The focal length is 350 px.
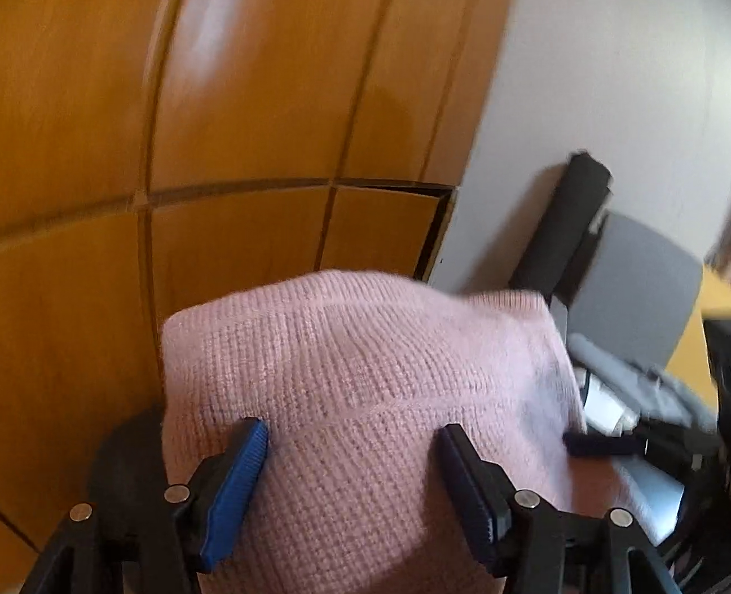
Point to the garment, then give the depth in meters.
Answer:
(360, 394), 0.118 meters

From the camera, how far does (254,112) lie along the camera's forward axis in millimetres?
395

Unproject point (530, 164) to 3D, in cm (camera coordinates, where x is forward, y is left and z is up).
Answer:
(101.9, -55.5, 45.9)

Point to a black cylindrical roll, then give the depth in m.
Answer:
(567, 219), 0.895 m

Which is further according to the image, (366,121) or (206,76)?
(366,121)

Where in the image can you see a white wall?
[612,83]

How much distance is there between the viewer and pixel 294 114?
17.82 inches

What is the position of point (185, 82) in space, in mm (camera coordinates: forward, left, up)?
(291, 192, 244)

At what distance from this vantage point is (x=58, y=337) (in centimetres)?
27.4

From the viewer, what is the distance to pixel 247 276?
0.535 m

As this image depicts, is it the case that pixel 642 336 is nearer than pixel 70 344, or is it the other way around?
pixel 70 344

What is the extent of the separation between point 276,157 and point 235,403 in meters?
0.439

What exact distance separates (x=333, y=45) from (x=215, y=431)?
1.784ft

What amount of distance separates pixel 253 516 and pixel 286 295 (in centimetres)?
9.2

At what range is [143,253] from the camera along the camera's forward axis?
350 mm

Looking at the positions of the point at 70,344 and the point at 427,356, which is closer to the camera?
the point at 427,356

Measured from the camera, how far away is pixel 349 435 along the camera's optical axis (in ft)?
0.352

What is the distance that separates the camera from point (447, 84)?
29.80 inches

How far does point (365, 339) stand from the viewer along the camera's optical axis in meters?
0.137

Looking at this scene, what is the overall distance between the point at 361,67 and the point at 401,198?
1.170 ft
